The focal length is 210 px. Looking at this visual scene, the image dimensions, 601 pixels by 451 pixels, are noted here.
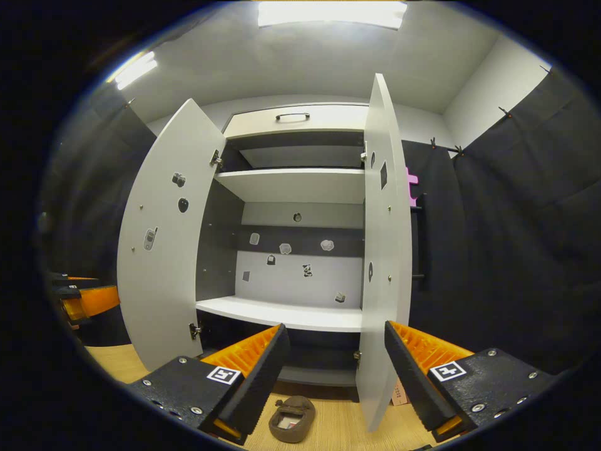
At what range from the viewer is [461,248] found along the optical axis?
28.95 inches

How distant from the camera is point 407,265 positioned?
0.640ft

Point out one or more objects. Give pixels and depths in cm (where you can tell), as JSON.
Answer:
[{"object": "brown shoe", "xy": [292, 419]}, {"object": "wooden floor", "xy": [332, 429]}, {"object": "white shoe cabinet", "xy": [295, 185], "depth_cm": 68.7}, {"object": "small box", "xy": [398, 391]}]

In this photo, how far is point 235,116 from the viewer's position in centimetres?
67.1

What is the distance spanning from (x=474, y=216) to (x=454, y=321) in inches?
24.21

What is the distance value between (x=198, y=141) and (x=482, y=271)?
1264mm

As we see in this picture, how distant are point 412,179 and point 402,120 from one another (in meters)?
1.189

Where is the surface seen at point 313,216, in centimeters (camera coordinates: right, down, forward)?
(5.5, -4.3, 82.3)

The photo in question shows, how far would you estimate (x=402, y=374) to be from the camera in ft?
0.246

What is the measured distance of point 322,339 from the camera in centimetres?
65.3

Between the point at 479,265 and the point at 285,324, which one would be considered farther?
the point at 479,265

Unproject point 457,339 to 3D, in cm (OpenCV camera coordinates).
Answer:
(71.5, 62.6, 57.0)

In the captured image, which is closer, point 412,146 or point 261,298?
point 261,298

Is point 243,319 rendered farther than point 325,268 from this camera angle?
No

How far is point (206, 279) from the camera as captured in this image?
590mm

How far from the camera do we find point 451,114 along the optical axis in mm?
1375

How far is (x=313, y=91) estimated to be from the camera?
70.29 inches
